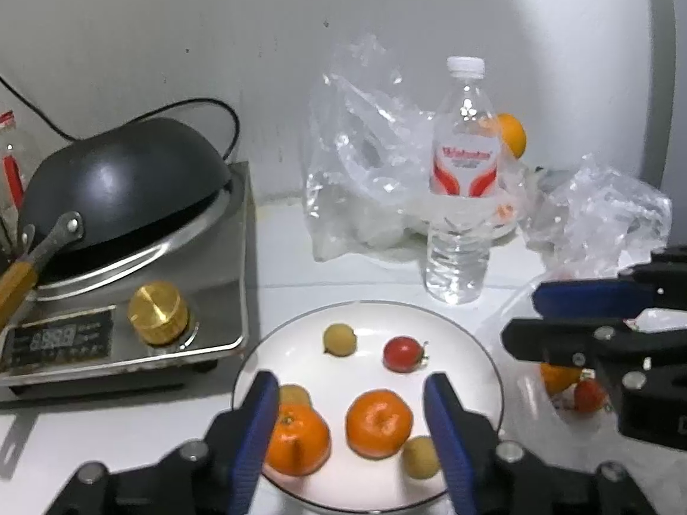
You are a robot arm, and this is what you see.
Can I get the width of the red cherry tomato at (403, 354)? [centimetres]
3.0 centimetres.
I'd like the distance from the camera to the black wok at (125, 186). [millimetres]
302 millimetres.
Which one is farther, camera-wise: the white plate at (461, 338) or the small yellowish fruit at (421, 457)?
The white plate.
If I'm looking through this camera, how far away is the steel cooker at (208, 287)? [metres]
0.254 metres.
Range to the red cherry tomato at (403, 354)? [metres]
0.259 metres.
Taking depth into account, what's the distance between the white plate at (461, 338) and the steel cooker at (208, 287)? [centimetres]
19.1 centimetres.
